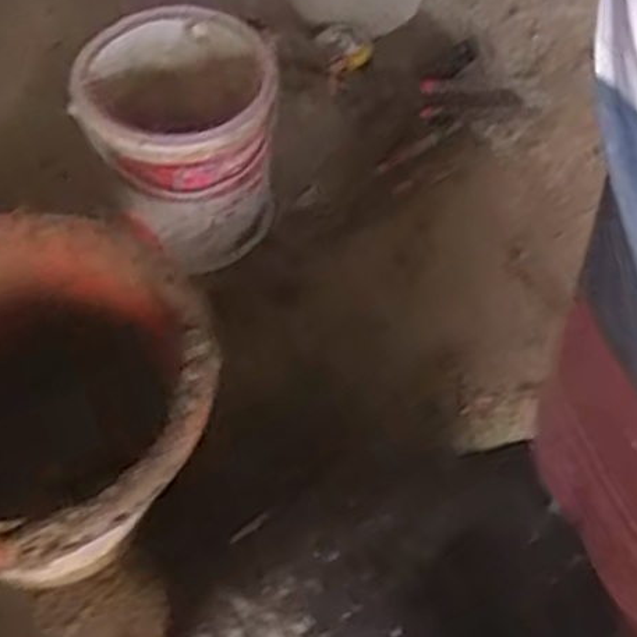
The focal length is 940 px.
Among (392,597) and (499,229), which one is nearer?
(392,597)

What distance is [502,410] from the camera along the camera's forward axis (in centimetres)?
84.3

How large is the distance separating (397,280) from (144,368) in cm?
28.6

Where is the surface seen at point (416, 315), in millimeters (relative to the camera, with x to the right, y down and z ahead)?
(93, -3, 898)

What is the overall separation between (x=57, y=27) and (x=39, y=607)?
71.2 centimetres

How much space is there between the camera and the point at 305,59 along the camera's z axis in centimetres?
104.1

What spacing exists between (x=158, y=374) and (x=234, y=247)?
0.21 m

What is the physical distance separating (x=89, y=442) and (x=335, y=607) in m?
0.26

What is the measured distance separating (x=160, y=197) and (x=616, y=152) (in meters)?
0.61

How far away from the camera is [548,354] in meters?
0.88

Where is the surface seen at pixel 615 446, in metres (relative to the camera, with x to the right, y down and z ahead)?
(0.085, 0.037, 0.274)

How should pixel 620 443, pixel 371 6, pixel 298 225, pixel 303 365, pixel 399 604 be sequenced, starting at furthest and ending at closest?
pixel 371 6 → pixel 298 225 → pixel 303 365 → pixel 399 604 → pixel 620 443

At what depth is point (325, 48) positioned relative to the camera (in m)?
1.05

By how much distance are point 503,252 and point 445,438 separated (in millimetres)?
223

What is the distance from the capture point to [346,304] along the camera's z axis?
0.90 m

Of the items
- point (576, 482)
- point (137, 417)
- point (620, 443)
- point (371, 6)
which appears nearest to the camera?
point (620, 443)

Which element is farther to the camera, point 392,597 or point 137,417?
point 137,417

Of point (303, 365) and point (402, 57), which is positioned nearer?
point (303, 365)

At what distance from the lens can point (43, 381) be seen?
0.72 meters

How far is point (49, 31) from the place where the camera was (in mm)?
1102

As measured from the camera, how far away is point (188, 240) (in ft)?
2.82

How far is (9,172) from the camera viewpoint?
109.5cm

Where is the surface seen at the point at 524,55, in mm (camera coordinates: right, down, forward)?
(237, -303, 1086)
